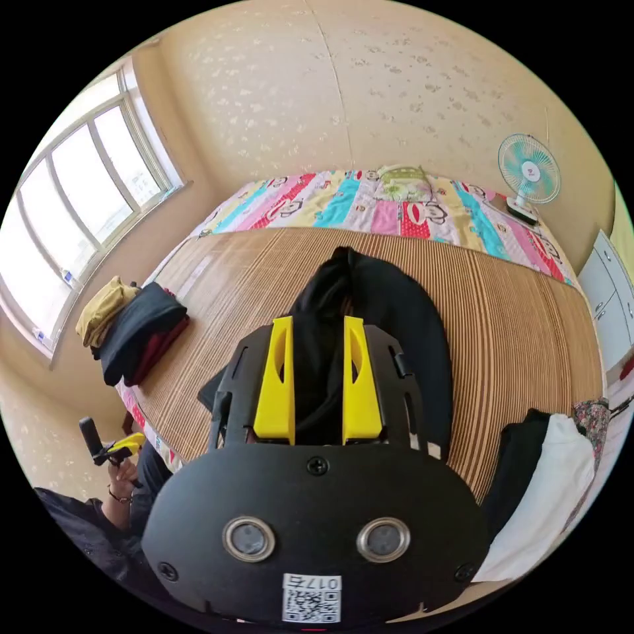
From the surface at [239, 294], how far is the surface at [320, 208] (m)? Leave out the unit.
0.61
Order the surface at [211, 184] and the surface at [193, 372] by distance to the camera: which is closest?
surface at [193, 372]
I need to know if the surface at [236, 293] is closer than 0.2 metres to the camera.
no
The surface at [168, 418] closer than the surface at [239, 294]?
yes
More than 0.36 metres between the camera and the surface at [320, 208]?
yes
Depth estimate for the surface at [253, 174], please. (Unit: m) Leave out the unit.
1.35
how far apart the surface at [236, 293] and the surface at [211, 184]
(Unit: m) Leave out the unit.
1.83
